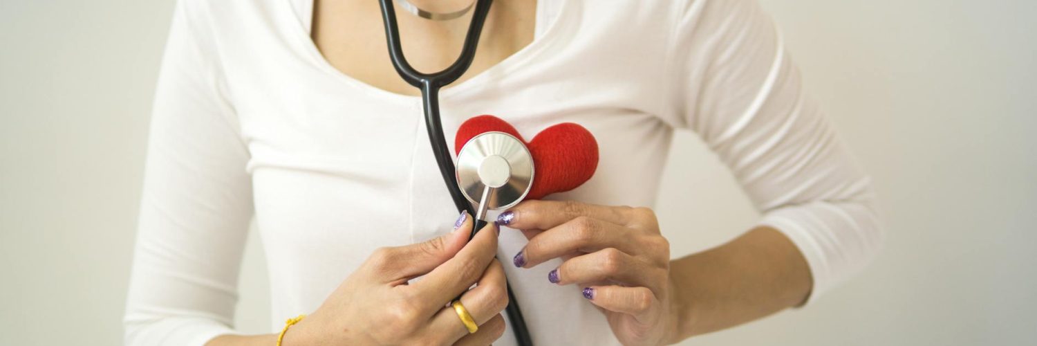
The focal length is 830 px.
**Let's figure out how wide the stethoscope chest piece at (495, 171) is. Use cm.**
4.3 cm.

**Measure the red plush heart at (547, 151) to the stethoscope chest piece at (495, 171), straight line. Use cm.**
4.2 cm.

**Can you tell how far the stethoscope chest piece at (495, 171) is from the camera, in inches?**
17.9 in.

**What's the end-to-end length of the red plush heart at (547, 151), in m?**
0.084 m.

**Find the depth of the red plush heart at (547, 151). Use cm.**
48.3 cm.

